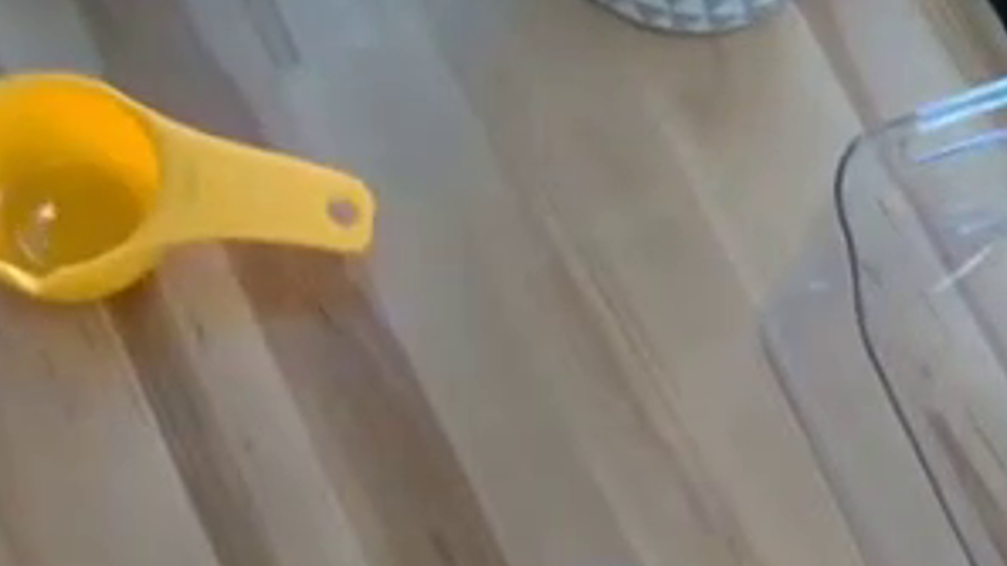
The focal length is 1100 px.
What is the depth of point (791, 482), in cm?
42.7
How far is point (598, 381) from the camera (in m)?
0.419
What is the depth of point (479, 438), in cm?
40.1
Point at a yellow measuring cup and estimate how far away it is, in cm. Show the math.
Position in the image: (69, 184)
Opposite edges: (95, 297), (163, 116)
Size in the image = √((163 - 95)² + (297 - 116)²) = 193 px
Real size ≈ 6.4 cm
Distance from the camera = focal length · real size / size in the image = 1100 · 6.4 / 193 = 36.5 cm
